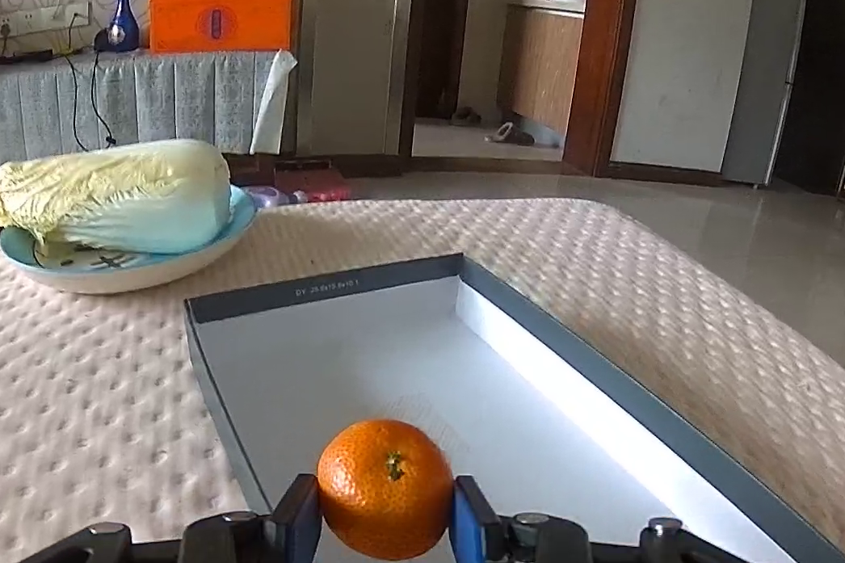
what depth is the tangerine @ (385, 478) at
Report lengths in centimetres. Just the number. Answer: 14.1
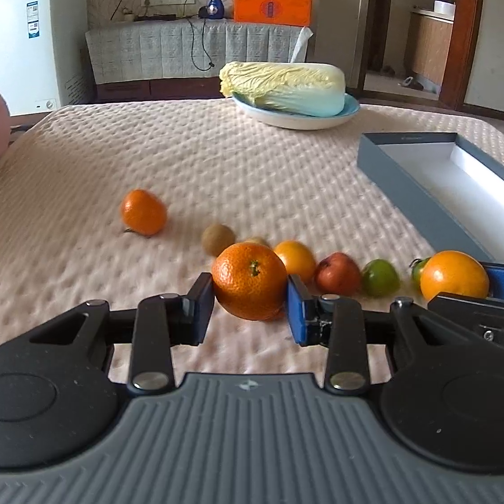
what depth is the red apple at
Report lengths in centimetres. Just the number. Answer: 21.5
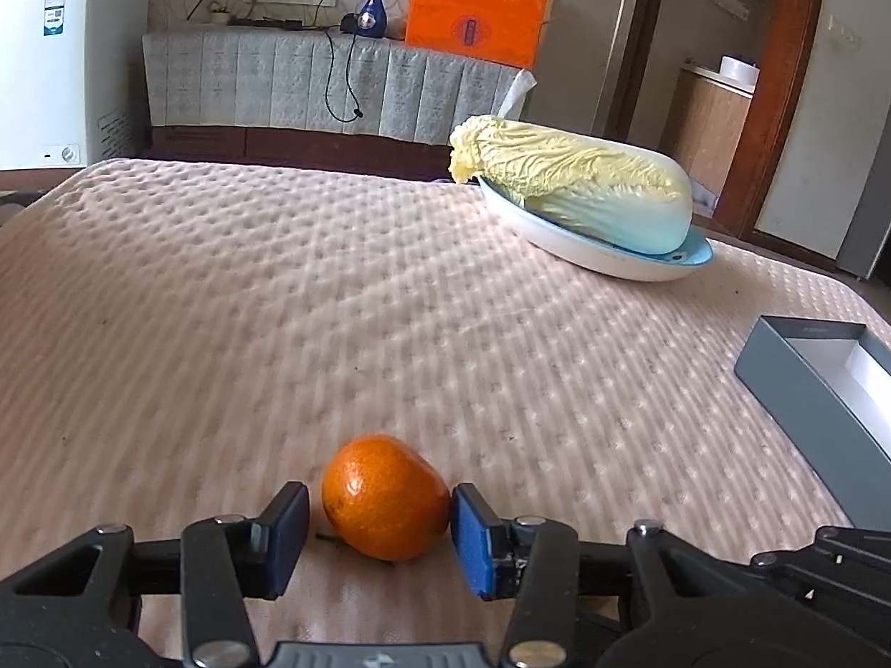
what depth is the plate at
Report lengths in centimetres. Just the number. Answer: 33.1
